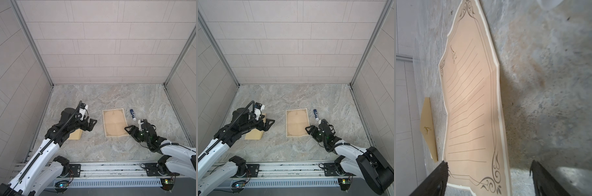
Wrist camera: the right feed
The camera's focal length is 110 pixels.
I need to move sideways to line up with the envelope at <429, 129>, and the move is 21 cm to the left.
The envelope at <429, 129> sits 39 cm from the camera.
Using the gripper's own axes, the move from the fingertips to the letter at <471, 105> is 2 cm to the left, 1 cm up and 9 cm forward.
